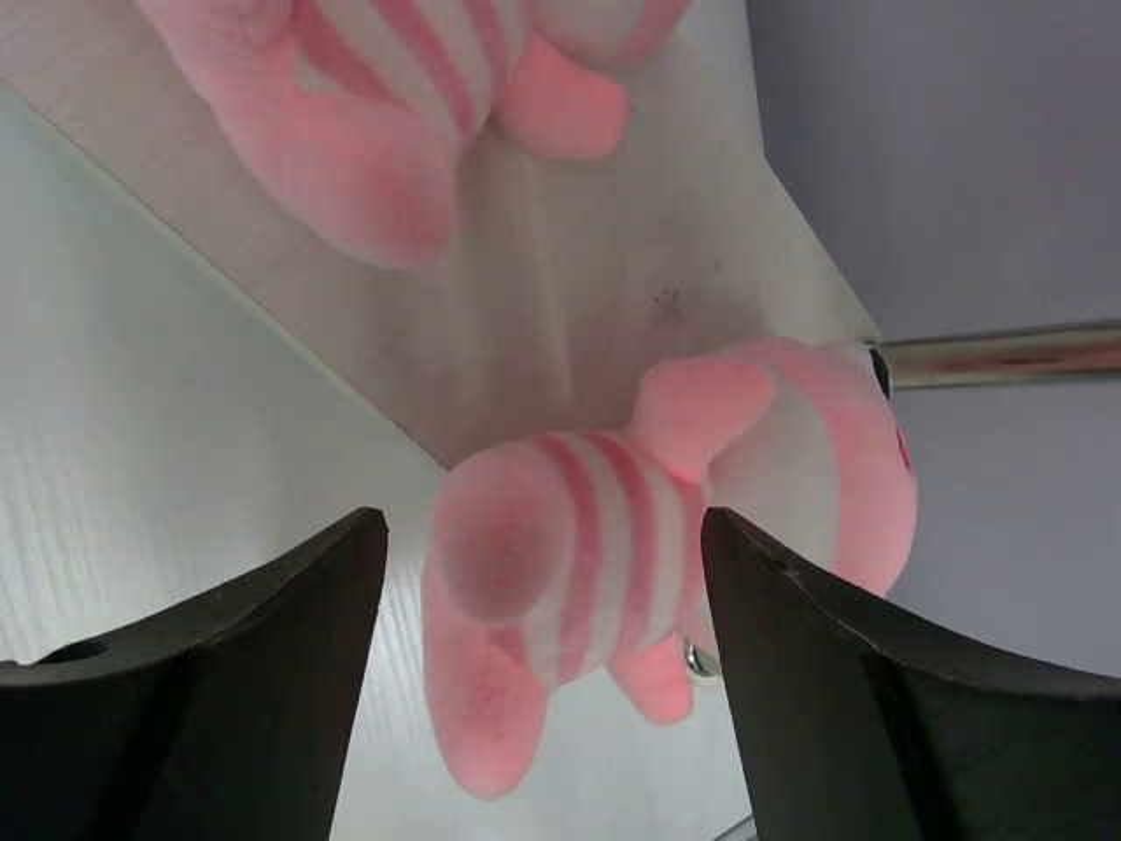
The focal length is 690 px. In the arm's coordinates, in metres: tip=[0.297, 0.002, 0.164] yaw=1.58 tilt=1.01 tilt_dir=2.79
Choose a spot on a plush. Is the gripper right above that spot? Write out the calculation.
Plush: pixel (563, 565)
Spot straight below the gripper: (487, 509)
Error right in the picture ≈ 0.018 m
Error up in the picture ≈ -0.014 m
Picture right, in the arm's axes = (cos(yaw), sin(yaw)) = (cos(1.58), sin(1.58)) = (-0.009, 1.000)
Picture up, in the arm's axes = (-sin(yaw), cos(yaw)) = (-1.000, -0.009)
Move = error right * picture right + error up * picture up = 0.018 * (-0.009, 1.000) + (-0.014) * (-1.000, -0.009) = (0.014, 0.018) m
Target = tip + move = (0.297, 0.002) + (0.014, 0.018) = (0.311, 0.020) m
Length of the move = sqrt(0.014^2 + 0.018^2) = 0.023 m
Lined up (within 0.02 m)? 0.023 >= 0.02, so no
